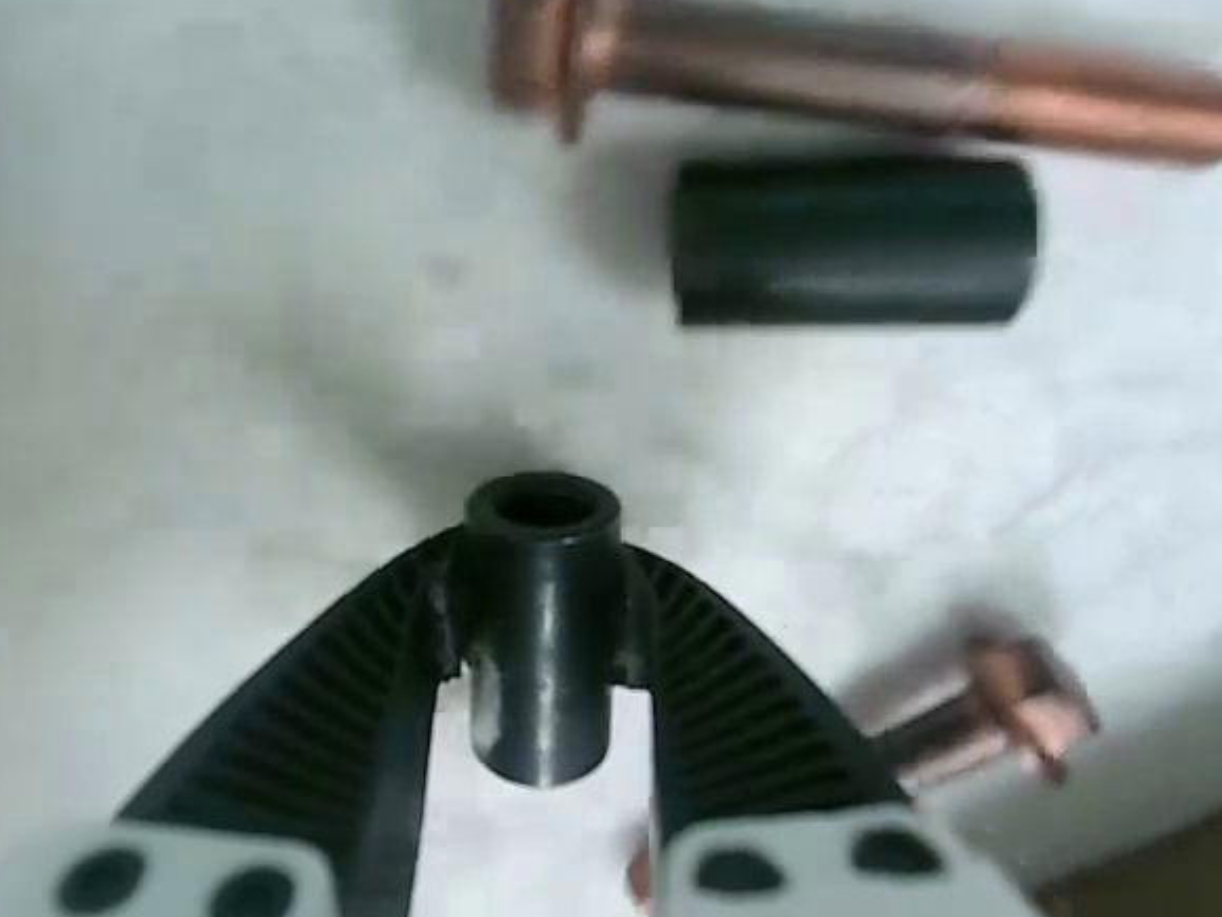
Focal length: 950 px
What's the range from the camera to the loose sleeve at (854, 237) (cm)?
around 9.4 cm

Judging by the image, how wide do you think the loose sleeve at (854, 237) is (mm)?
around 17 mm

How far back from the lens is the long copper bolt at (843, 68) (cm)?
around 9.2 cm

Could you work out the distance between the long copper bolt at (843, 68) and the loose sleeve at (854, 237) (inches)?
around 0.6 in

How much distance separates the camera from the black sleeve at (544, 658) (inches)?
around 4.4 in

